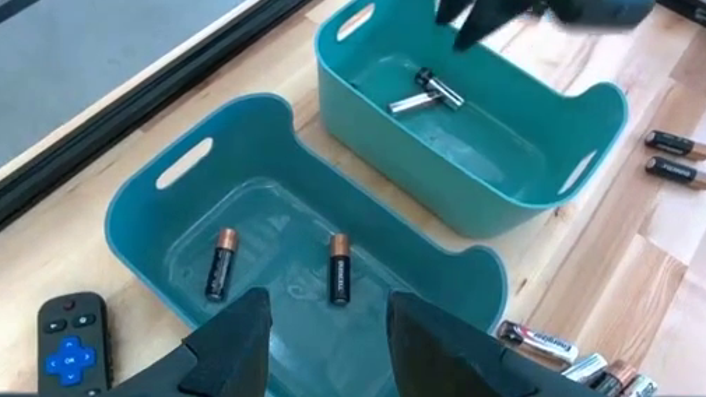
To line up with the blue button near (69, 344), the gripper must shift left.
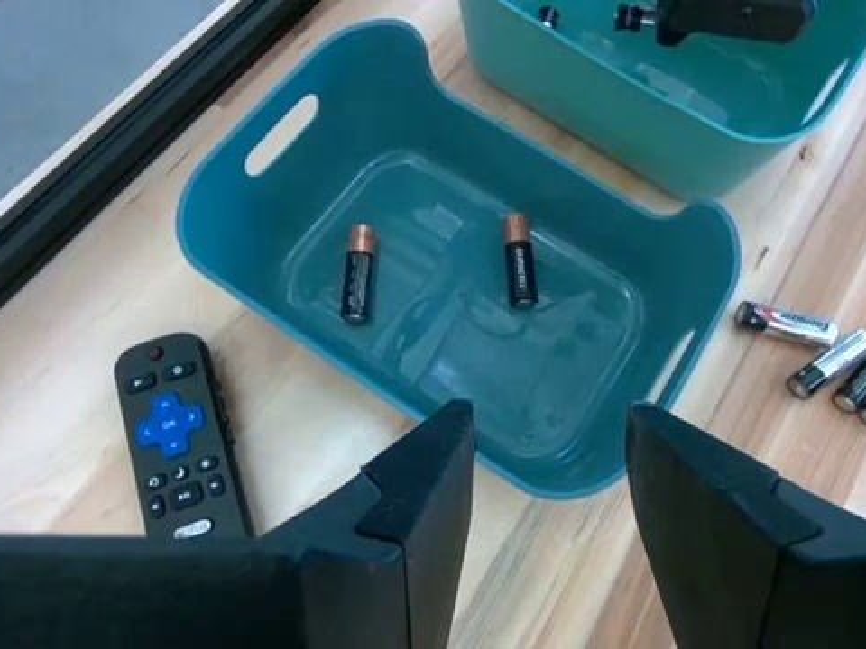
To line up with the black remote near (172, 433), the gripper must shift left.
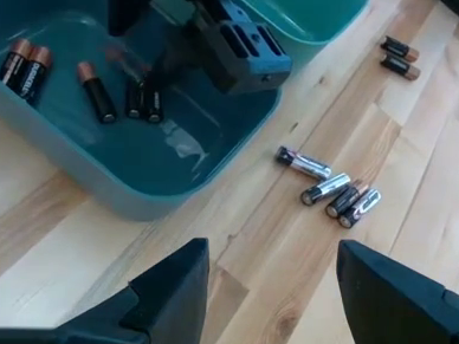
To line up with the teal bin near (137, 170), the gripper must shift left.
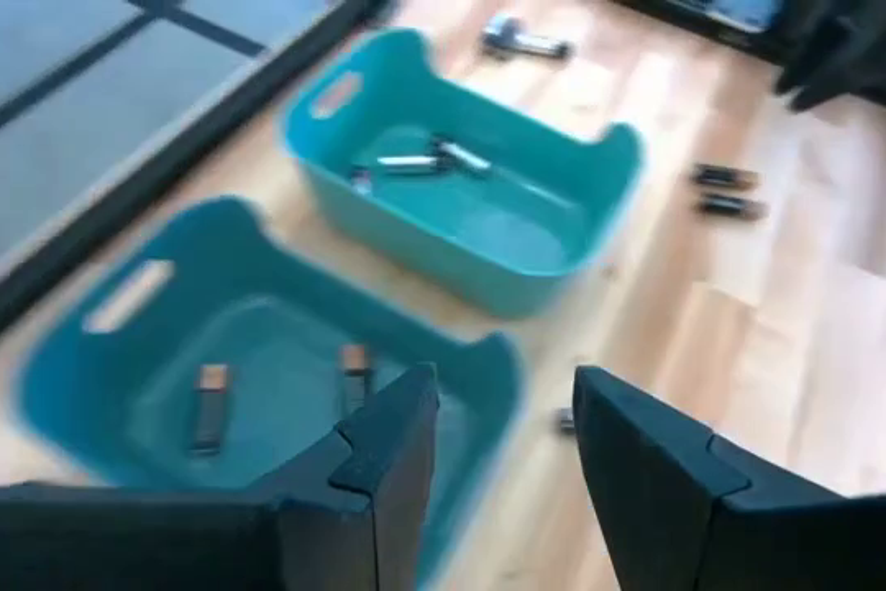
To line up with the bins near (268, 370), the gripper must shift left.
